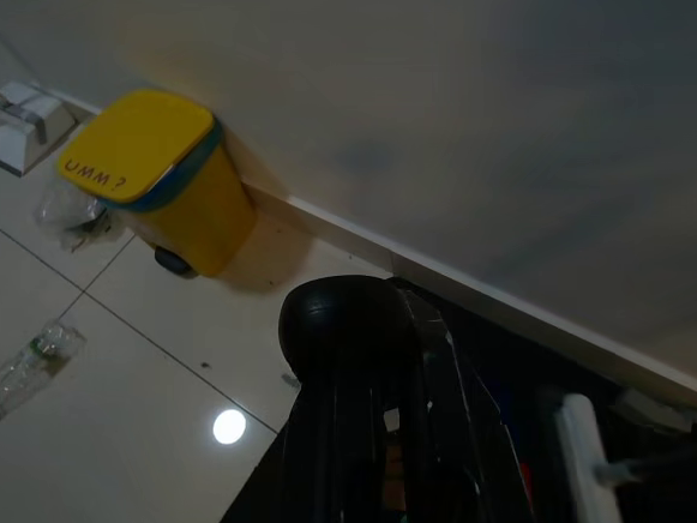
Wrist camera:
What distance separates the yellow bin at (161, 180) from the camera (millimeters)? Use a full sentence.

The distance from the camera to the yellow bin at (161, 180) is 707 millimeters.

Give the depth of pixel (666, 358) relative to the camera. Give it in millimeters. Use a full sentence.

Pixel (666, 358) is at a depth of 592 millimeters.

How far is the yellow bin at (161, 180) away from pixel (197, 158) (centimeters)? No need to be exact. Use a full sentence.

The distance from the yellow bin at (161, 180) to pixel (197, 158) is 7 centimeters.

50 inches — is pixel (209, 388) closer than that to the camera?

Yes

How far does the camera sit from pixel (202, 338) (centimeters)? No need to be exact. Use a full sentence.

Pixel (202, 338) appears at a camera distance of 86 centimeters.

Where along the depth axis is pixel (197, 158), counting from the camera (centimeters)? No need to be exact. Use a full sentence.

The distance between the lens and pixel (197, 158) is 74 centimeters.

